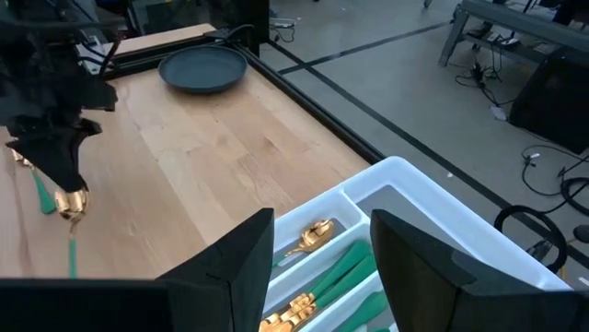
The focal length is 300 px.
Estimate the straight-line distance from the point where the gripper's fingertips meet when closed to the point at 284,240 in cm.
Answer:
29.9

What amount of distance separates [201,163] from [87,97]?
0.611ft

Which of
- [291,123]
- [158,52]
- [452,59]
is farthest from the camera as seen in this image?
[452,59]

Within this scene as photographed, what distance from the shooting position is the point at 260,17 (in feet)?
8.628

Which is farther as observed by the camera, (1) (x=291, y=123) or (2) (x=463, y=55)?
(2) (x=463, y=55)

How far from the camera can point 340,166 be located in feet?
1.691

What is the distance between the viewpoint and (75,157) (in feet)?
1.237

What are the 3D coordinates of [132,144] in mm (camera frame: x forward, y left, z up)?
(526, 289, 41)

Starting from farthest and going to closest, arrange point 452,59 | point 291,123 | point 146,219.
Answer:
point 452,59, point 291,123, point 146,219

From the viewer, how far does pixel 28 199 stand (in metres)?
0.435

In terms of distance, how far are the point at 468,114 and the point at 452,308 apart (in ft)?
8.035

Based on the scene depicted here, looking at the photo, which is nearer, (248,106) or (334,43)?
(248,106)

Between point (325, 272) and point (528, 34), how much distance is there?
2479 millimetres

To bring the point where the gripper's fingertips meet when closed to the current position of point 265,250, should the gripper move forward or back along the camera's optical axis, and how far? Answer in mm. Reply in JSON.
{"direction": "back", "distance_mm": 23}

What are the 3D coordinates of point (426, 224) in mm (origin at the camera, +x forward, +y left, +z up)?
(438, -192, -84)

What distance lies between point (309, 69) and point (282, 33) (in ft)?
2.419

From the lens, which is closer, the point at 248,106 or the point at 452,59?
the point at 248,106

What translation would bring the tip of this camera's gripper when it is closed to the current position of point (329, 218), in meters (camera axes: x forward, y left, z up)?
(0.324, -0.038, -0.055)

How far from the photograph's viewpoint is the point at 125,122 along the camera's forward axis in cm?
56.6

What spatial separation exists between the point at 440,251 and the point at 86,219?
482mm

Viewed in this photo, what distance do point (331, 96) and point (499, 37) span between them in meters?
1.501

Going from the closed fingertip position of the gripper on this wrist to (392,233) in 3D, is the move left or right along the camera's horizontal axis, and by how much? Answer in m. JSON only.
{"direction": "right", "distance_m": 0.018}

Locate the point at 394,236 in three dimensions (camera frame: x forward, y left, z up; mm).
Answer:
(87, -29, -20)

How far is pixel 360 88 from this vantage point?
232.1 cm

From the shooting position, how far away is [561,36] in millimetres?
1860

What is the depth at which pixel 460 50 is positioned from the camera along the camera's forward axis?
9.172ft

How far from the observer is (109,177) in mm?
472
